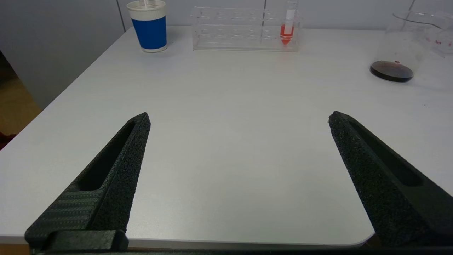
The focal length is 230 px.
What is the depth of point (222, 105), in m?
0.36
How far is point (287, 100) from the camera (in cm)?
37.3
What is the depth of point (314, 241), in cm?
20.7
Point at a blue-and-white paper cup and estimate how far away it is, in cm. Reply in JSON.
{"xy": [148, 18], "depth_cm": 45.4}
